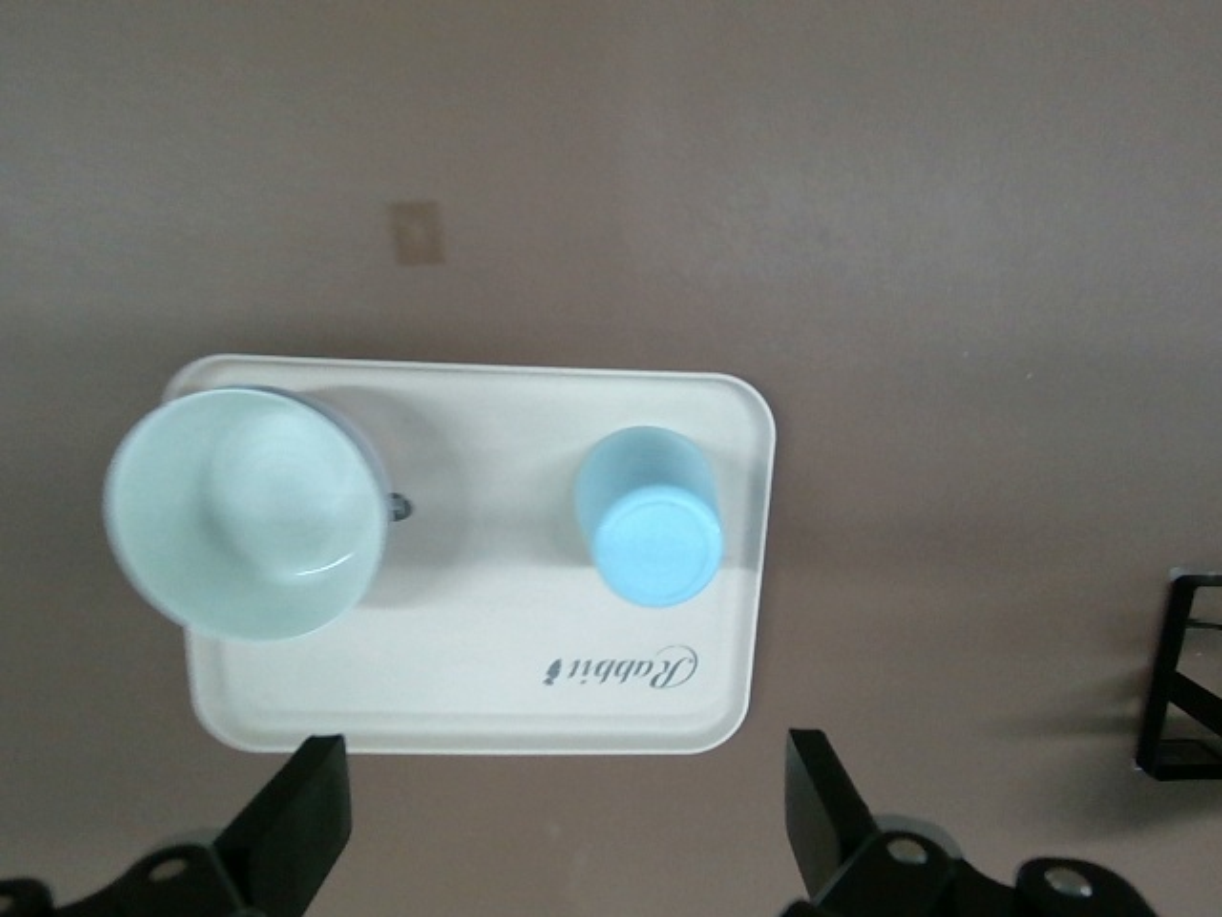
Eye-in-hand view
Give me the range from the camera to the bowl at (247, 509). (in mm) I'd estimate 371 millimetres.
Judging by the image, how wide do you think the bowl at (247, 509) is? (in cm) Best guess: 12.2 centimetres.
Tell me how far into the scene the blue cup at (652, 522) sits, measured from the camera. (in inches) I'd say 12.0 inches.
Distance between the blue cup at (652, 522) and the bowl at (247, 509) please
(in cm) About 21.1 centimetres.
